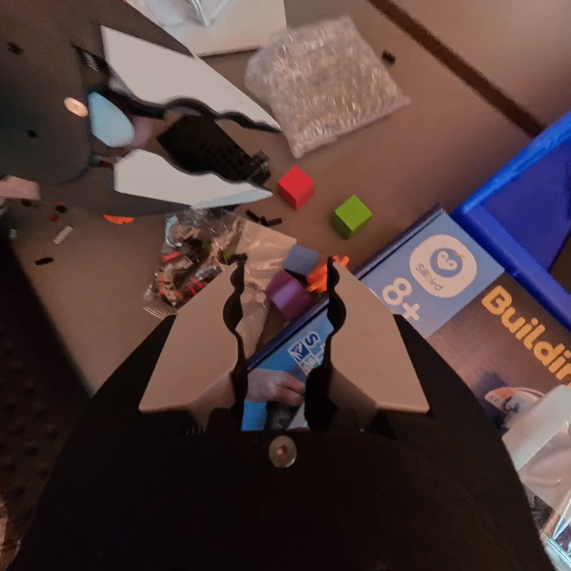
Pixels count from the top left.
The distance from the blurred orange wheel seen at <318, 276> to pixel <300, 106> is 16.9 centimeters.
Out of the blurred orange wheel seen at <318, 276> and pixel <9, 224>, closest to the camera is the blurred orange wheel seen at <318, 276>.
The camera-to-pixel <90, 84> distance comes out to 11.6 centimeters.
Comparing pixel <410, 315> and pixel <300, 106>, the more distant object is pixel <300, 106>.
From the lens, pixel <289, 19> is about 29.3 centimeters away.
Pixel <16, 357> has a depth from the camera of 22.2 centimeters.
